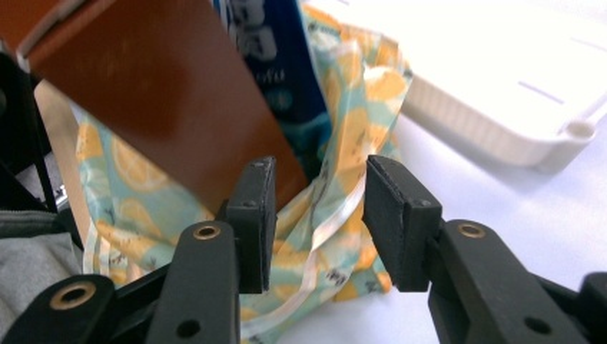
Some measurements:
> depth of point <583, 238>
Roughly 18.3 centimeters from the viewpoint.
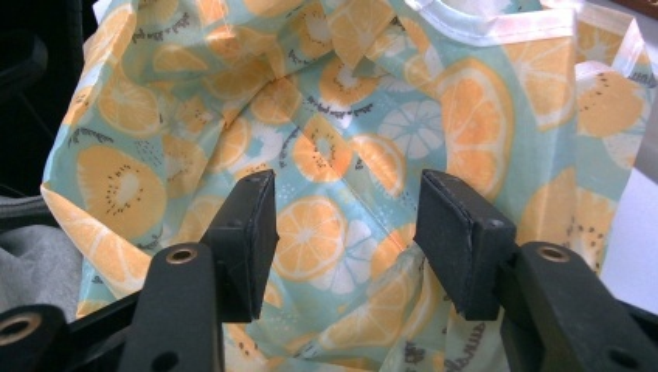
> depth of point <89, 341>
Roughly 6.0 centimeters from the viewpoint.
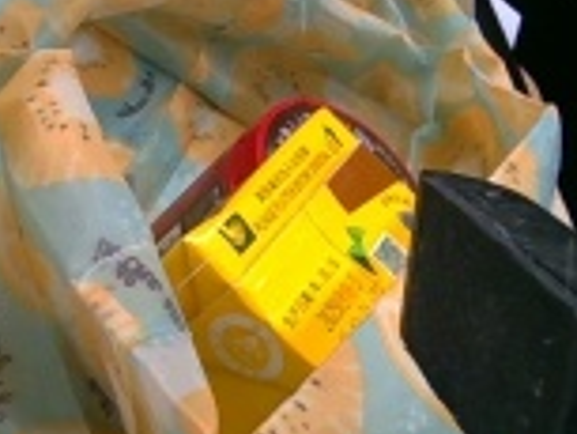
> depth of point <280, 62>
Roughly 32.4 centimeters from the viewpoint.
